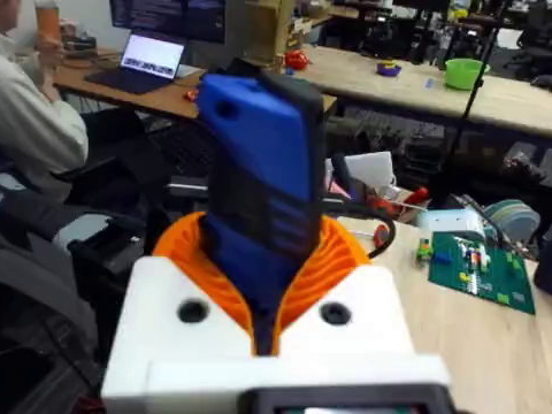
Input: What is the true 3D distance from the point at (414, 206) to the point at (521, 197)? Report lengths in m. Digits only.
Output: 1.28
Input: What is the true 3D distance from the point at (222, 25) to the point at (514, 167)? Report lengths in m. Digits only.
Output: 1.63
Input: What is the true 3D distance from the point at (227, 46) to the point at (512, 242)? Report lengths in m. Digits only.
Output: 1.44
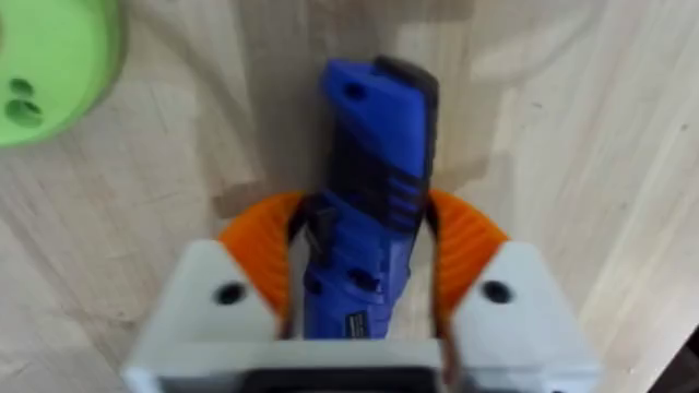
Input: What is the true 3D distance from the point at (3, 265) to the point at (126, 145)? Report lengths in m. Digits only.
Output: 0.10
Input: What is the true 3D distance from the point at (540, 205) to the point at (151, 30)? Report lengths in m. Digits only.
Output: 0.23
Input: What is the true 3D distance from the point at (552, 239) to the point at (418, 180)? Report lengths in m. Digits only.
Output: 0.16
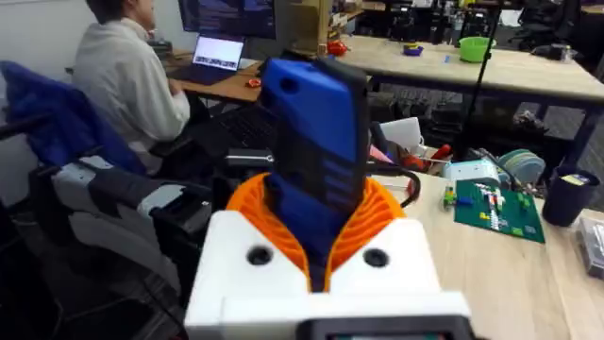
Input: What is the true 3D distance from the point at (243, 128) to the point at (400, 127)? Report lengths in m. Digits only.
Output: 0.49
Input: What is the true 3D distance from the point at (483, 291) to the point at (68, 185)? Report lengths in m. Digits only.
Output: 0.61
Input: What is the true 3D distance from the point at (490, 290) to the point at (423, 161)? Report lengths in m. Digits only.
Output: 0.52
